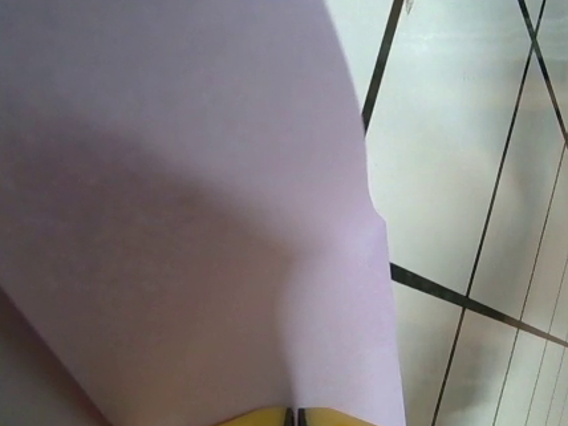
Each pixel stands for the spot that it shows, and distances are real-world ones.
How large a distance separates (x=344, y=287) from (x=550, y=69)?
16.9 cm

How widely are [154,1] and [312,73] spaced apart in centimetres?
3.4

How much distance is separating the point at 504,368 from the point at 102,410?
238 mm

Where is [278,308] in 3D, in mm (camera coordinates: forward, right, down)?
(91, -1, 17)

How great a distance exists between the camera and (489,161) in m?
0.177

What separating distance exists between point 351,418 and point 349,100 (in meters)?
0.058

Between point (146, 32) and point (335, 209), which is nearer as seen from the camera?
point (146, 32)

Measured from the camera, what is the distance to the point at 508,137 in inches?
7.55

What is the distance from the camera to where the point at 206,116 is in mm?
72

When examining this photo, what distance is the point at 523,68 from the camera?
0.624 feet

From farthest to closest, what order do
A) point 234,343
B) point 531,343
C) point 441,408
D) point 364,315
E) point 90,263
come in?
point 531,343 > point 441,408 > point 364,315 > point 234,343 > point 90,263

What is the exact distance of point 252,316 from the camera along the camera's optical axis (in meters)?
0.086

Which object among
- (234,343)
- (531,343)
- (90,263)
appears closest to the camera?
(90,263)

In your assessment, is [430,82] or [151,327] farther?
[430,82]

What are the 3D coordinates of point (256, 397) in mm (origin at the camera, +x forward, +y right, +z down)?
(89, -5, 32)

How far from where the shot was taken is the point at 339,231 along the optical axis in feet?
0.343

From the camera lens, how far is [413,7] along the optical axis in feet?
0.382

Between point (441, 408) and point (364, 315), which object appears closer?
point (364, 315)

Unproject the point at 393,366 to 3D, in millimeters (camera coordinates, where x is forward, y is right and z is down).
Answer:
(137, 29, 41)

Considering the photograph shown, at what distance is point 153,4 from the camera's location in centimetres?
6.3

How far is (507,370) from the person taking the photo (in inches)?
10.31

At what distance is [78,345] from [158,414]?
1.8 centimetres

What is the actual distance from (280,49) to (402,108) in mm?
47
